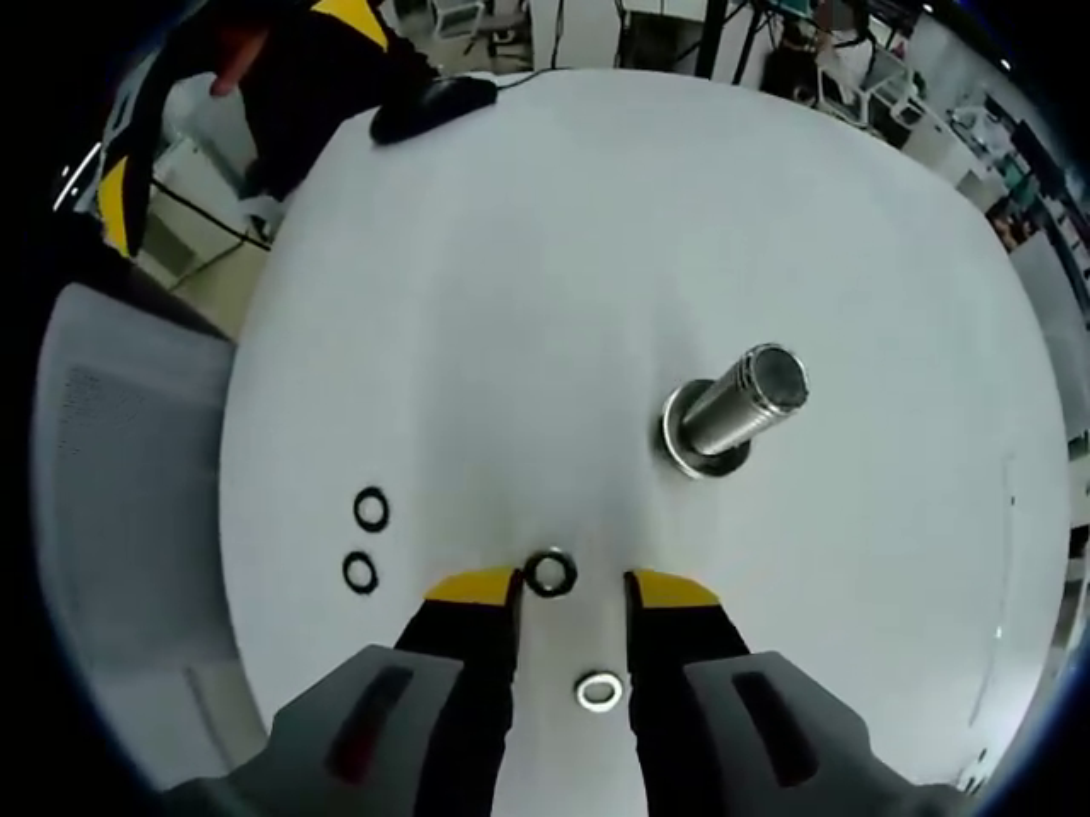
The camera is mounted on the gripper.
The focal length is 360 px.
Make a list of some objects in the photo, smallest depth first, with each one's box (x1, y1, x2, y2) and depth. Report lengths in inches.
metal bolt: [661, 344, 809, 478], 4.0 in
silver metal ring: [574, 671, 623, 713], 4.3 in
silver metal ring: [657, 380, 751, 480], 4.6 in

